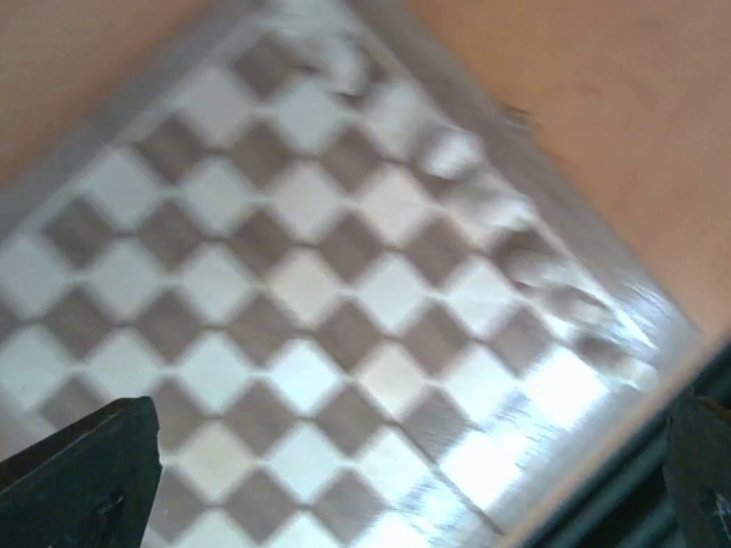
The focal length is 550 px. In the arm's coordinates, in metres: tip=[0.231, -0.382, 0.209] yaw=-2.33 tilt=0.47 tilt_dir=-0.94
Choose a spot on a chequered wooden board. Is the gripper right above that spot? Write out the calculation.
Chequered wooden board: pixel (253, 265)
Going straight down, the gripper lands at: (381, 314)
Gap right in the picture ≈ -0.062 m
Gap up in the picture ≈ 0.024 m
Picture right, in the arm's axes = (cos(yaw), sin(yaw)) = (cos(-2.33), sin(-2.33)) = (-0.688, -0.725)
Picture up, in the arm's axes = (-sin(yaw), cos(yaw)) = (0.725, -0.688)
Move = gap right × picture right + gap up × picture up = -0.062 × (-0.688, -0.725) + 0.024 × (0.725, -0.688) = (0.060, 0.028) m
New position = tip + move = (0.231, -0.382) + (0.060, 0.028) = (0.291, -0.354) m
Distance to move = √(0.060² + 0.028²) = 0.066 m
Lined up (within 0.02 m)? 0.066 ≥ 0.02, so no
